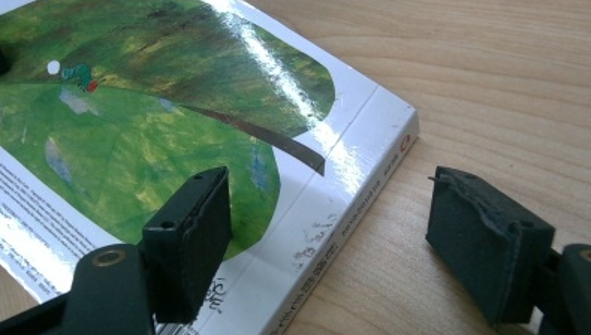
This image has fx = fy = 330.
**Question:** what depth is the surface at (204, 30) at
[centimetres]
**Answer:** Seen from the camera, the surface at (204, 30) lies at a depth of 11.5 centimetres.

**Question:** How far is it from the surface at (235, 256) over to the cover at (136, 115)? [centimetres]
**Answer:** The direct distance between the surface at (235, 256) and the cover at (136, 115) works out to 5.8 centimetres.

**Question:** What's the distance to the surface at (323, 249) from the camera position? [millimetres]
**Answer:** In this image, the depth of the surface at (323, 249) is roughly 103 millimetres.

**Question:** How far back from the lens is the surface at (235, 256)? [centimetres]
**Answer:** Looking through the camera, the surface at (235, 256) is about 9.1 centimetres away.

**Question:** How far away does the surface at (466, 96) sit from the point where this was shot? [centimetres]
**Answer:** In camera coordinates, the surface at (466, 96) has a depth of 12.6 centimetres.

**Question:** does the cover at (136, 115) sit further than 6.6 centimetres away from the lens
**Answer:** yes

